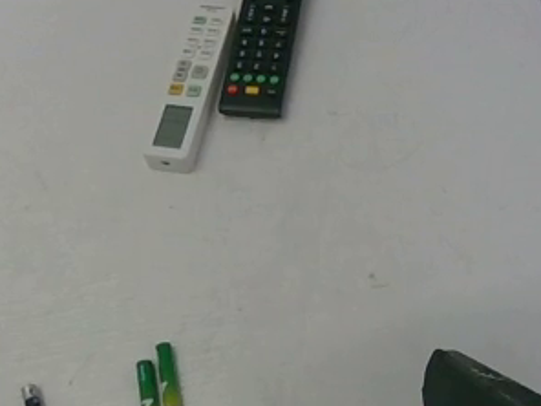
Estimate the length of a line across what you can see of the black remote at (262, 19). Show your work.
Physical size ≈ 4.6 cm
Opposite edges: (239, 15), (297, 26)
Size in the image = sqrt((297 - 239)^2 + (26 - 15)^2) = 59 px
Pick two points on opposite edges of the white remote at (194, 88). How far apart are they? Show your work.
Physical size ≈ 3.7 cm
Opposite edges: (170, 81), (217, 96)
Size in the image = sqrt((217 - 170)^2 + (96 - 81)^2) = 49 px
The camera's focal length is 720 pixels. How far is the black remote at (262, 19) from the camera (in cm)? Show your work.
Distance = focal length * physical size / size in the image = 720 * 4.6 / 59 = 56.1 cm
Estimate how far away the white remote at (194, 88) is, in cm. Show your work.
Distance = focal length * physical size / size in the image = 720 * 3.7 / 49 = 54.4 cm
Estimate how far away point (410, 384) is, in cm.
43.4
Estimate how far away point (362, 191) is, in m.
0.497
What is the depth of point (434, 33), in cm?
55.0
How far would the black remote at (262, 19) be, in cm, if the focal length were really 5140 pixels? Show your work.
Distance = focal length * physical size / size in the image = 5140 * 4.6 / 59 = 400.7 cm
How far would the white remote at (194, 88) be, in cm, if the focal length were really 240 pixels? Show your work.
Distance = focal length * physical size / size in the image = 240 * 3.7 / 49 = 18.1 cm
